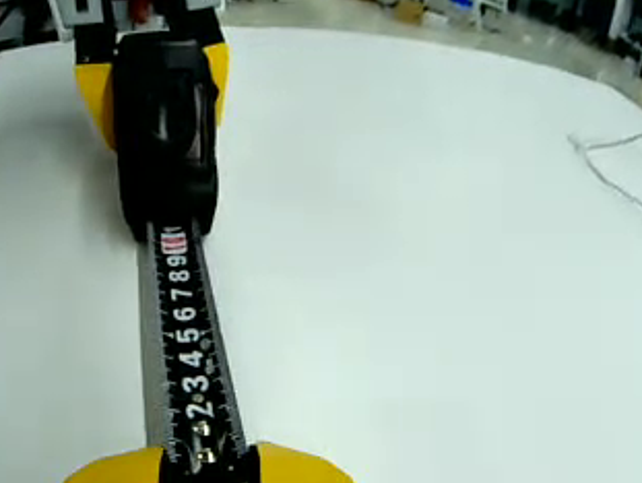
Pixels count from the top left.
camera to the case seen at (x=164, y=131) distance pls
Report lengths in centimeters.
Maybe 17.9 centimeters.
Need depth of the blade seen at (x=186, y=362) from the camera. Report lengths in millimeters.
It's roughly 140 millimeters from the lens.
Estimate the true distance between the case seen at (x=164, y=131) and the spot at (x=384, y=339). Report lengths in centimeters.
I'd say 13.1 centimeters.
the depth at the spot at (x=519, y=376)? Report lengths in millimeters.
Depth: 174 millimeters.
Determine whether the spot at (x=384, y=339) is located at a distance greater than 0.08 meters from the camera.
Yes.
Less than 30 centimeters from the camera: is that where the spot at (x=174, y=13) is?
Yes.
